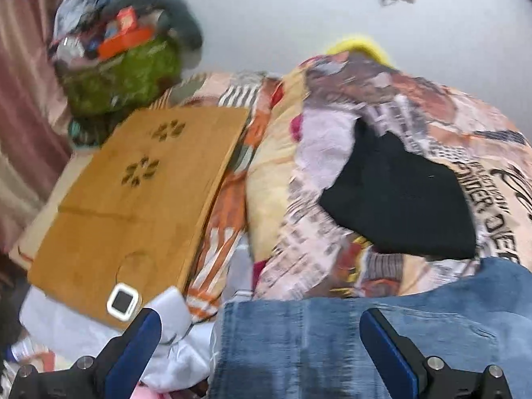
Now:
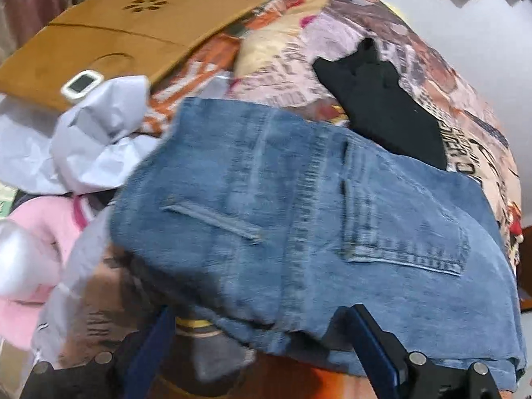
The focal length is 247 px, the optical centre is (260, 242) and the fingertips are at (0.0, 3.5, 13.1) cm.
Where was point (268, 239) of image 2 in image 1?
out of view
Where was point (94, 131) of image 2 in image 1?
[156, 351]
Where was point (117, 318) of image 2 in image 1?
out of view
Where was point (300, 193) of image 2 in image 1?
[340, 382]
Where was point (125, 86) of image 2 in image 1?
[164, 304]
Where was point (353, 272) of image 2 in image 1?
out of view
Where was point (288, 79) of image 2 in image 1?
[302, 250]
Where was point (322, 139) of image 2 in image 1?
[353, 317]
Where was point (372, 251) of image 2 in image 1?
out of view
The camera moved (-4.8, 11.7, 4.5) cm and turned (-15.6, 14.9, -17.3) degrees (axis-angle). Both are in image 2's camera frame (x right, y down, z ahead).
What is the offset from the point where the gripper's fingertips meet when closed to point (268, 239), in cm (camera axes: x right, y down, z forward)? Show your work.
Same point in image 1: out of view, so can't triangulate
Depth by eye: about 13.9 cm
Right of the camera = (x - centre x) * depth / focal length = (268 - 260) * 13.9 / 247 = 0.5 cm
Down from the camera = (y - centre y) * depth / focal length = (239 - 242) * 13.9 / 247 = -0.2 cm
Offset = (right, down, depth) - fingertips = (0.5, -0.2, 13.9) - (0.0, 3.5, 13.1) = (0.5, -3.7, 0.8) cm
Between the fingers? no
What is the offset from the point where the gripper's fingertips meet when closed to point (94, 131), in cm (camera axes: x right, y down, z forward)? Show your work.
Same point in image 1: (156, 351)
Lens distortion: too large to triangulate
Depth by eye: about 17.8 cm
Right of the camera: about -15.7 cm
Down from the camera: about -10.5 cm
Offset = (right, down, depth) - fingertips = (-15.7, -10.5, 17.8) - (0.0, 3.5, 13.1) = (-15.7, -14.0, 4.7) cm
Between the fingers? no
